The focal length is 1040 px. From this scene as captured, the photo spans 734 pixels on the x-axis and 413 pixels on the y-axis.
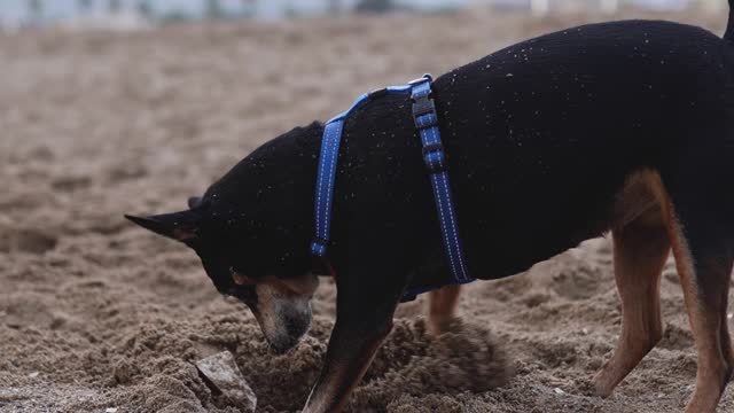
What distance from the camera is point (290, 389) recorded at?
4.76m

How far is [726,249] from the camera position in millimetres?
3789

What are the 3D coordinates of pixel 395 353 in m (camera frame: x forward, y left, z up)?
(4.78, -0.13, -0.67)

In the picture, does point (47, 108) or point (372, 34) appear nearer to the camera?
point (47, 108)

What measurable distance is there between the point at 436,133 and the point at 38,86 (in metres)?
12.8

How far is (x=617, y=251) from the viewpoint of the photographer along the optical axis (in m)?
4.61

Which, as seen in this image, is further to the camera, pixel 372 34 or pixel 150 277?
pixel 372 34

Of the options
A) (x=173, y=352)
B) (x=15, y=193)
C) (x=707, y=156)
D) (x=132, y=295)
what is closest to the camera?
(x=707, y=156)

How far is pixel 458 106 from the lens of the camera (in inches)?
158

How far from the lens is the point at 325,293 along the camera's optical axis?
6.18 metres

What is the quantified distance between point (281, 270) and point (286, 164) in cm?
45

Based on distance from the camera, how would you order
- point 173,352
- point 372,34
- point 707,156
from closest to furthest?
point 707,156
point 173,352
point 372,34

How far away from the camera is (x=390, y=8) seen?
2603cm

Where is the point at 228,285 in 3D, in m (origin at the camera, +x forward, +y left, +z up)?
(4.48, 0.59, -0.34)

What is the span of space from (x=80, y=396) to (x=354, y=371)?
4.31 feet

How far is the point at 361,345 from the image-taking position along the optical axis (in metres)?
4.01

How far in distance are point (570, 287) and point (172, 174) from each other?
15.0ft

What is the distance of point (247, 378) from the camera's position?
4.76 meters

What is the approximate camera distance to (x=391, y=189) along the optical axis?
3.97m

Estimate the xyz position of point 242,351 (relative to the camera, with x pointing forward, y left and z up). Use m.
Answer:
(4.89, 0.58, -0.68)

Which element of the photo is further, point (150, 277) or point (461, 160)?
point (150, 277)

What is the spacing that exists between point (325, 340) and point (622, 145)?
6.06 feet

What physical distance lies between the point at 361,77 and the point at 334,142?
8.90m
